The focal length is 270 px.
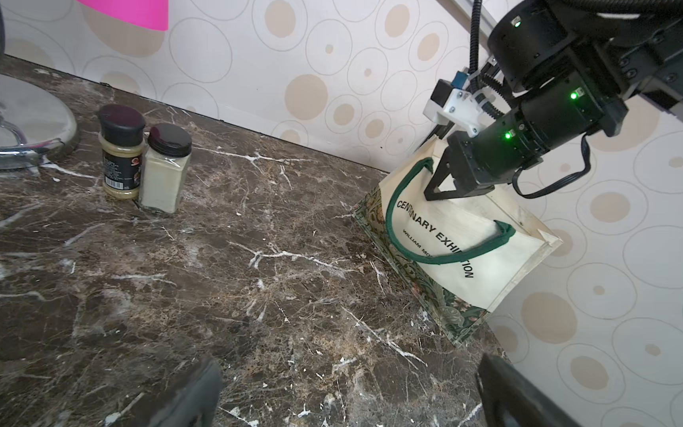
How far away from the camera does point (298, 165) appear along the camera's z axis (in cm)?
61.3

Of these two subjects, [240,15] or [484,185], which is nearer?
[484,185]

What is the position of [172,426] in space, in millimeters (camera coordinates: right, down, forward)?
(-44, 52, 69)

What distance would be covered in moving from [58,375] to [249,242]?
0.733 ft

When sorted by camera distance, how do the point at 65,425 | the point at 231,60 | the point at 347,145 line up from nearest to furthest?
the point at 65,425, the point at 231,60, the point at 347,145

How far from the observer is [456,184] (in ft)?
1.001

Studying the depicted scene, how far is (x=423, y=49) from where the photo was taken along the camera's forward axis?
65.4cm

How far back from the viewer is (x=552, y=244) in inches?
13.98

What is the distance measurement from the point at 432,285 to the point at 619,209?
40.8 centimetres

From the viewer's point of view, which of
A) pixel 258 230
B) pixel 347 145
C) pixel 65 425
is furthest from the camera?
pixel 347 145

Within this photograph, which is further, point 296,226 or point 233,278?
point 296,226

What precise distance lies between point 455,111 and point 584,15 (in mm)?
132

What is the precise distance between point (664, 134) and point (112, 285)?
2.888 ft

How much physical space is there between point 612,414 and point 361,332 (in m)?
0.528

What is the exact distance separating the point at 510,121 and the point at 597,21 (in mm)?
88

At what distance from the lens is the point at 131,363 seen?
25.0 centimetres

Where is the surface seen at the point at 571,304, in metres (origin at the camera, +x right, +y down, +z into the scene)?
(0.494, 0.183, 0.554)

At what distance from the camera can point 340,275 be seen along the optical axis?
0.461 metres

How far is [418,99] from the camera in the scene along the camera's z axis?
2.469 ft

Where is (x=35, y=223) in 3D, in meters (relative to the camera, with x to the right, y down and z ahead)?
(-0.318, 0.010, 0.284)

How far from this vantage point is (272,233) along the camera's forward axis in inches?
17.41

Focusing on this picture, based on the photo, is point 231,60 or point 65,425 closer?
point 65,425

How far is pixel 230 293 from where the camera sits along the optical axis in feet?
1.121
